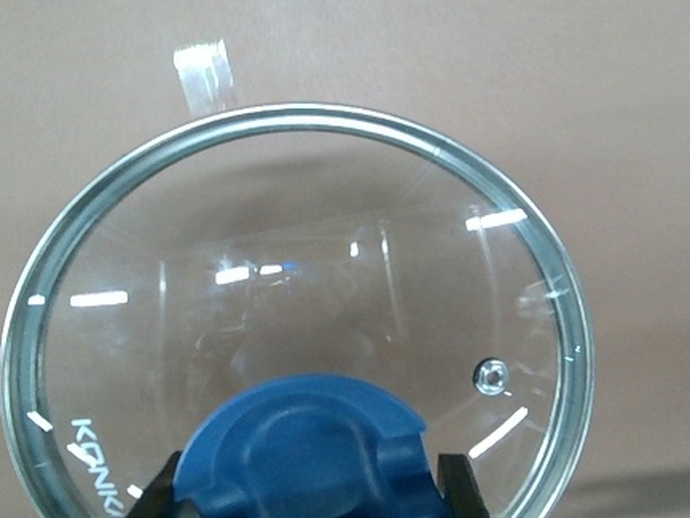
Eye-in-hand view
Prompt: What's the camera's distance to pixel column 380, row 397?
Response: 0.139m

Prompt: 0.08m — is pixel column 62, row 458 closer than that to the camera?
Response: nope

Prompt: delta depth pixel column 450, row 244 vs pixel column 35, row 397?
Response: 0.120m

